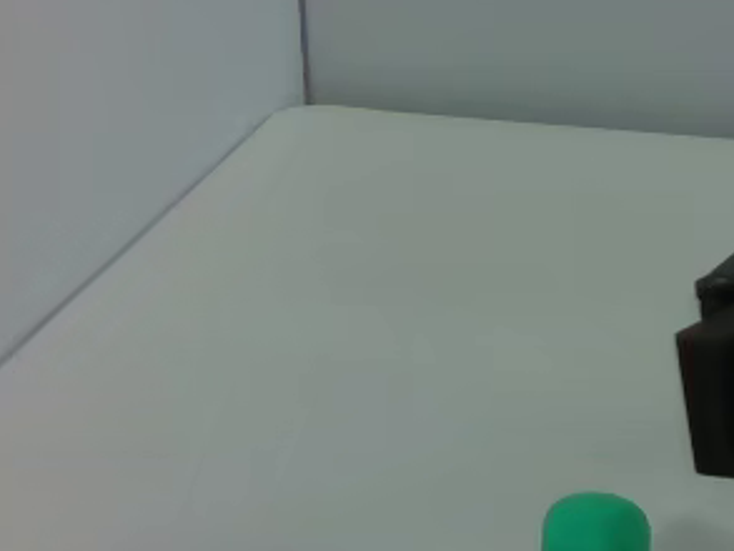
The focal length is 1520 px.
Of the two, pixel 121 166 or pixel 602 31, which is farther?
pixel 602 31

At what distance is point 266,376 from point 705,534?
0.591 feet

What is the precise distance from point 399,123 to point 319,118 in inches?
1.70

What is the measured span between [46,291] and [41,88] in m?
0.08

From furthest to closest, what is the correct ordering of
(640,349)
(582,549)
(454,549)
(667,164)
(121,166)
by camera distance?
1. (667,164)
2. (121,166)
3. (640,349)
4. (454,549)
5. (582,549)

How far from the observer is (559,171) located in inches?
29.64

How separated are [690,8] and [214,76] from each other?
241mm

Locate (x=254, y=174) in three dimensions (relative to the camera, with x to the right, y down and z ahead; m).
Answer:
(-0.055, -0.049, 0.753)

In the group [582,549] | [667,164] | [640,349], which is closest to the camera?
[582,549]

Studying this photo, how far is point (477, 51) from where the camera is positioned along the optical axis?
2.665ft

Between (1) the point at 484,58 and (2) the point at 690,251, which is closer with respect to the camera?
(2) the point at 690,251

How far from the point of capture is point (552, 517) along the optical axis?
29.4 cm

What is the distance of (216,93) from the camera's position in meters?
0.74

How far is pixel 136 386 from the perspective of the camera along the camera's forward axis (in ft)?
1.88

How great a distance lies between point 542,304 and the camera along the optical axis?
2.058ft

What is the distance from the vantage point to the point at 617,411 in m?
0.55

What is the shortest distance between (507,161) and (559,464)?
27.2cm

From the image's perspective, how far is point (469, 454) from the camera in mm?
527

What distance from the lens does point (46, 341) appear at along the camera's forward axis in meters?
0.61

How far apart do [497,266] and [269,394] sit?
5.50 inches

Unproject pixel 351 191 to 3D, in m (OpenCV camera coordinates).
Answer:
(-0.007, -0.040, 0.734)

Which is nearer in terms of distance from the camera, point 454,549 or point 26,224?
point 454,549

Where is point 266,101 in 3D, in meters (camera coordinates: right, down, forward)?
(-0.052, -0.091, 0.805)
